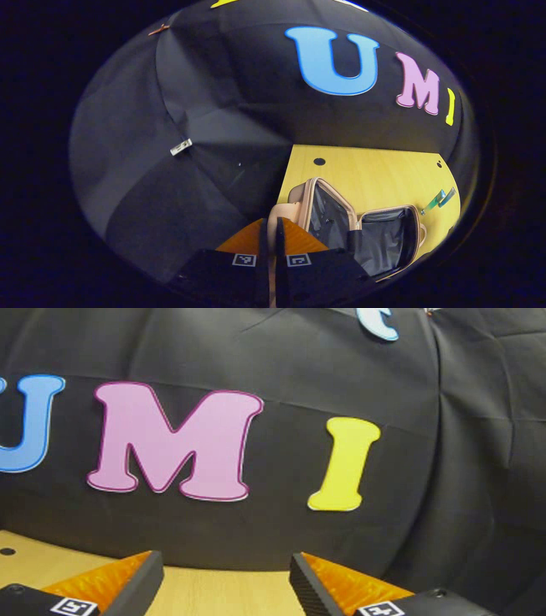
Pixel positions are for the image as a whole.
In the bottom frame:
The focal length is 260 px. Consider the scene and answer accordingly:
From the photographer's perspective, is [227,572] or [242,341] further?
[227,572]

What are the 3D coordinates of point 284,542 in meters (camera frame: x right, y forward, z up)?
(0.039, 0.657, -0.242)

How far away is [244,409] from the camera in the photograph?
0.547m

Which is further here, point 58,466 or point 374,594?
point 58,466

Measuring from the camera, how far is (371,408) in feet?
2.129

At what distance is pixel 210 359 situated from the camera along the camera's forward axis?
50.6 cm

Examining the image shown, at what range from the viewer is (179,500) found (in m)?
0.549

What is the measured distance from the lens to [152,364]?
46.7 centimetres

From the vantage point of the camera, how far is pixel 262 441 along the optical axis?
1.888 ft

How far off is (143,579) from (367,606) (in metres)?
0.102

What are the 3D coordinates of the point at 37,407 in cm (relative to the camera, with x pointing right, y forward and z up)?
(-55.0, 38.3, 16.1)

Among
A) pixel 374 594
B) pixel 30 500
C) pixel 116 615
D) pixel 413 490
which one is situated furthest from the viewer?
pixel 413 490

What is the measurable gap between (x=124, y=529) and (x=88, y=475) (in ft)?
0.584

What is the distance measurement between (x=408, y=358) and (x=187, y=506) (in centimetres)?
85.6

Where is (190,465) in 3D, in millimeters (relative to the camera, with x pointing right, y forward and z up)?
(-180, 538, -8)

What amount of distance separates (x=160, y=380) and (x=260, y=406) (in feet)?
0.755

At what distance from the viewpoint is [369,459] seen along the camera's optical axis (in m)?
0.676

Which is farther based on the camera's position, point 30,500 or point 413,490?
point 413,490

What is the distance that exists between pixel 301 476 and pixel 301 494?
5.2 centimetres

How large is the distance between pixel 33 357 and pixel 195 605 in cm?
84.1

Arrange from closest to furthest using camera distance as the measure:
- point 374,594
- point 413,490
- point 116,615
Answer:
point 116,615, point 374,594, point 413,490

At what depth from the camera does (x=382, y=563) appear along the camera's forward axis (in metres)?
0.809

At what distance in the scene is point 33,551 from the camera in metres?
0.459
